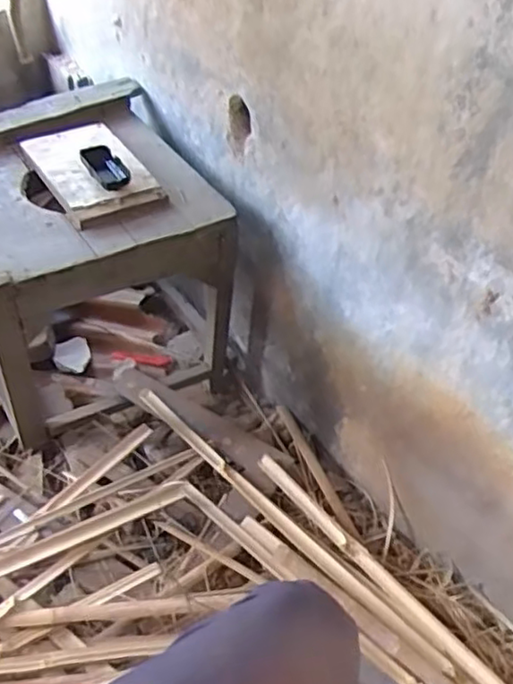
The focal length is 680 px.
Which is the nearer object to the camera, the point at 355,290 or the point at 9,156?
the point at 355,290

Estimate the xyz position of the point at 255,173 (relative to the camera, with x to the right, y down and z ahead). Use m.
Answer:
(-0.002, -0.266, 1.109)

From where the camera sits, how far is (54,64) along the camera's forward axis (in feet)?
5.222

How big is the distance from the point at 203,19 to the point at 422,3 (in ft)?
1.496

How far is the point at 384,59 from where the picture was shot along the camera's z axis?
0.813 metres

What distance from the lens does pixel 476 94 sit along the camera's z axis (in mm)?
723

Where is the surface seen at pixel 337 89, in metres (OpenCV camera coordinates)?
(0.102, -0.317, 0.894)

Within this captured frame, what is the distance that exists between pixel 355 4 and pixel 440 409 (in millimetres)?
514

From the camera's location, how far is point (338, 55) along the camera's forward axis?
0.867 m

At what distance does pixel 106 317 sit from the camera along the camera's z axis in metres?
1.498

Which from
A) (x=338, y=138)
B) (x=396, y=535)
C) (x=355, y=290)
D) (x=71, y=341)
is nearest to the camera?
(x=338, y=138)

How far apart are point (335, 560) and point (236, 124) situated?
28.40 inches

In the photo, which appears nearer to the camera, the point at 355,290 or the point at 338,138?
the point at 338,138

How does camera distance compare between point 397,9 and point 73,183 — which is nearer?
point 397,9

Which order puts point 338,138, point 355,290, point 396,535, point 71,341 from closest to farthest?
1. point 338,138
2. point 355,290
3. point 396,535
4. point 71,341

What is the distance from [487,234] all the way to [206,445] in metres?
0.621

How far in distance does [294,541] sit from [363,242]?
49.5 cm

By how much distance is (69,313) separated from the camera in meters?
1.486

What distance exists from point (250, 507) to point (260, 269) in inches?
16.44

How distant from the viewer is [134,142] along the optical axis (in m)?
1.259

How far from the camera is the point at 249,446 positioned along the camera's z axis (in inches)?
48.74

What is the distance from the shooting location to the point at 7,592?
99.4 cm

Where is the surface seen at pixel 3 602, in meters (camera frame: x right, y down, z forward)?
(-0.371, 0.382, 0.957)
